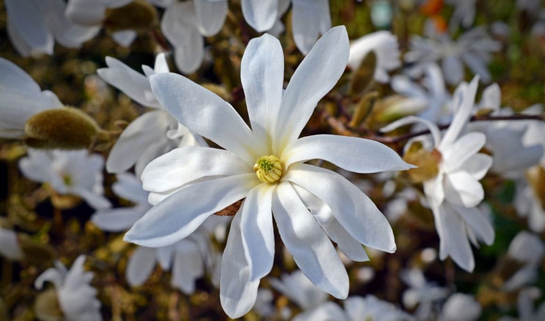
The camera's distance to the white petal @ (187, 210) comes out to 24.0 cm.
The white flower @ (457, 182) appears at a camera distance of 28.8 cm.
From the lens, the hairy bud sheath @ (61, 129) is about 29.3 cm away.
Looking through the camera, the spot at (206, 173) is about 24.8 cm away.
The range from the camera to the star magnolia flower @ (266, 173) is 25.7 cm.
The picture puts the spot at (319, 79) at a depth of 24.8 cm.
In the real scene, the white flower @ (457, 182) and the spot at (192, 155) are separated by 10.5 cm, point to point.
